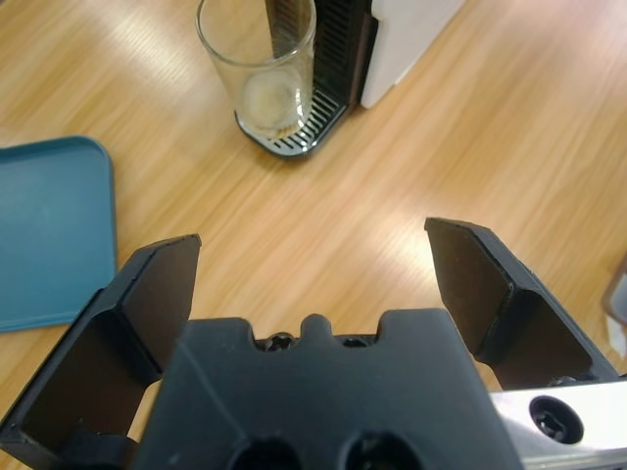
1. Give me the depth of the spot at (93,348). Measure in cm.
6.7 cm.
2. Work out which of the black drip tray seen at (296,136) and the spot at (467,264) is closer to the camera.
The spot at (467,264).
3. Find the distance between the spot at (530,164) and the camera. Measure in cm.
27.3 cm.
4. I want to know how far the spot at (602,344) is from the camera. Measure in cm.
24.7 cm.
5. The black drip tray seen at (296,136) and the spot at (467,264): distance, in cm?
20.0 cm.
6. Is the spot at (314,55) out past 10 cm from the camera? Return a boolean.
True
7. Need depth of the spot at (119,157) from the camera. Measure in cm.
27.1 cm.
